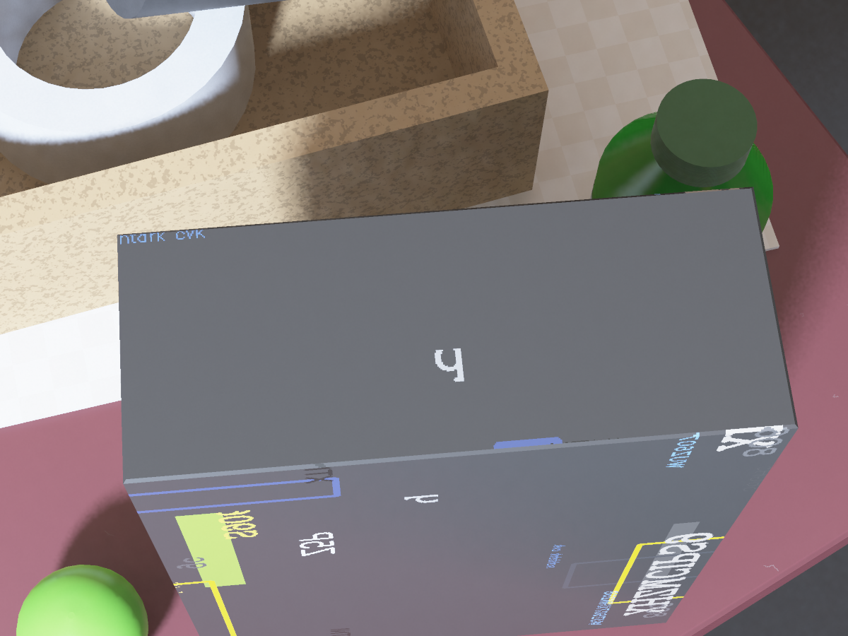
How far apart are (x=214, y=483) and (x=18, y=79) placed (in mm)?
263

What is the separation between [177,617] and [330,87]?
21.3 centimetres

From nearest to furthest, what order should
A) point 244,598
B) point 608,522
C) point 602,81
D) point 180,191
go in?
point 608,522, point 244,598, point 180,191, point 602,81

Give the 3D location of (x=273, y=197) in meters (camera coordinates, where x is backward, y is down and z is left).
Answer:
(-0.587, -0.042, 0.052)

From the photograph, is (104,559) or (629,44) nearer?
(104,559)

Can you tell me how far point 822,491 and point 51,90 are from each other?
310 mm

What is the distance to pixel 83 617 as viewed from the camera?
0.540 m

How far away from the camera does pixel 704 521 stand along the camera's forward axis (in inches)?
18.23

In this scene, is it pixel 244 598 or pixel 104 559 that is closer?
pixel 244 598

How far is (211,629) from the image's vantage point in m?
0.530

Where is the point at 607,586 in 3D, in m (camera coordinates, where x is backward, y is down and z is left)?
(-0.525, 0.083, -0.057)

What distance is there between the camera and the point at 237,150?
567mm

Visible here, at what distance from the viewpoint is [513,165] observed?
0.623 metres

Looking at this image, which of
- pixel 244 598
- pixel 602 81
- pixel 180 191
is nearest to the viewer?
pixel 244 598

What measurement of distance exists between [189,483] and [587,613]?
0.209 metres

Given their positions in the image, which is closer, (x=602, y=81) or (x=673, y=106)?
(x=673, y=106)

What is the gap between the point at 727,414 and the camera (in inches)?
15.48

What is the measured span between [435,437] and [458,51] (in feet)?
0.930

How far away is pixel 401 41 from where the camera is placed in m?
0.668

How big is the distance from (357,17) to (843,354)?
0.230 meters

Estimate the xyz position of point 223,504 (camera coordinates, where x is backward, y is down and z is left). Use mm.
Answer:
(-407, 45, 48)

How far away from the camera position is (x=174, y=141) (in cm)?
62.0

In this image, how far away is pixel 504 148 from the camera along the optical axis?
0.608 metres
